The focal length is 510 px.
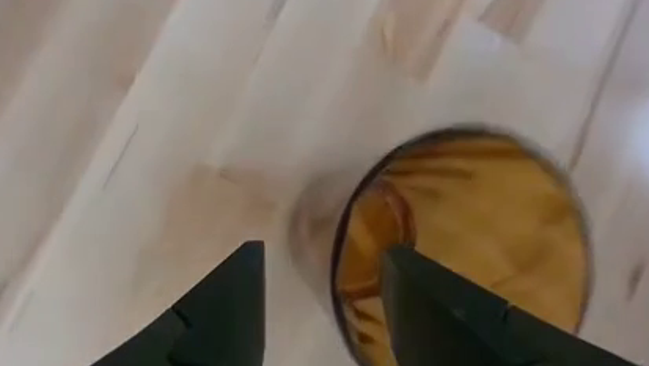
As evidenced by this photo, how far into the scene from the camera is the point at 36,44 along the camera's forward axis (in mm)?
225

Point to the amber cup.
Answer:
(462,247)

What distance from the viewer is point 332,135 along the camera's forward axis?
0.875ft

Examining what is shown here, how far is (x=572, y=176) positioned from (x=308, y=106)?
0.535ft

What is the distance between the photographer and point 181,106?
0.803ft

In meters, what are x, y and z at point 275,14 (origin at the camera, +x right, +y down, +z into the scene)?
(-0.025, -0.086, 0.259)

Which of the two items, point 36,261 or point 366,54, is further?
point 366,54

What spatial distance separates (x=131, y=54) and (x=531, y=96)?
22.1 cm

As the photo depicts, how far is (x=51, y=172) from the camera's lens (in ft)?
0.743

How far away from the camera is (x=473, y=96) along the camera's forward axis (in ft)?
0.952

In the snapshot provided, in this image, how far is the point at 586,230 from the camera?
1.003 feet

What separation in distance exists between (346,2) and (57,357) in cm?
22.6

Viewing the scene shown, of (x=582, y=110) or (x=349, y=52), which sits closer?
(x=349, y=52)

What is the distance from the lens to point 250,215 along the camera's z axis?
0.832 ft

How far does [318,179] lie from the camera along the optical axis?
0.264 m

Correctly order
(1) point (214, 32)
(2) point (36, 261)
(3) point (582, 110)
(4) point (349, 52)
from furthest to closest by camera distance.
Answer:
(3) point (582, 110)
(4) point (349, 52)
(1) point (214, 32)
(2) point (36, 261)

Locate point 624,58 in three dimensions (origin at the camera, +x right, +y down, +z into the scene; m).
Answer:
(0.181, -0.075, 0.319)

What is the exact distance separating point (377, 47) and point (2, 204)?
0.200 meters
